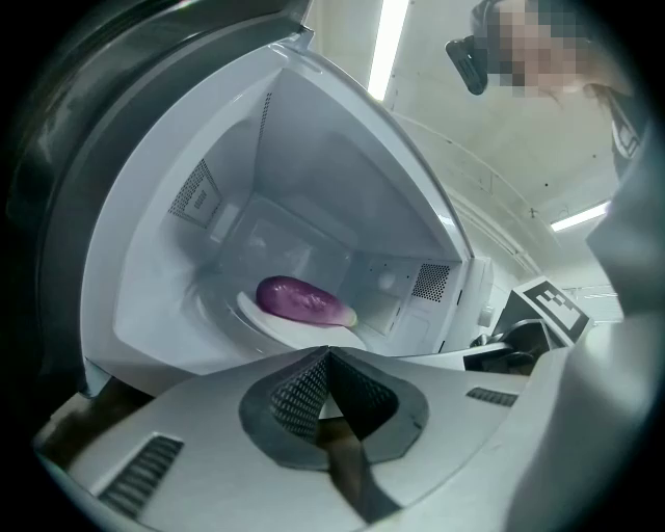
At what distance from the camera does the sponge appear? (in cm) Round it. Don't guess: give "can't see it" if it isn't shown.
can't see it

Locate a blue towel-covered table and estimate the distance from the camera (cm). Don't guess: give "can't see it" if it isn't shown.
can't see it

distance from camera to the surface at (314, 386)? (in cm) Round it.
Around 8 centimeters.

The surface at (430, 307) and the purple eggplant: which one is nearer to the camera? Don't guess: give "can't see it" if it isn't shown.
The purple eggplant.

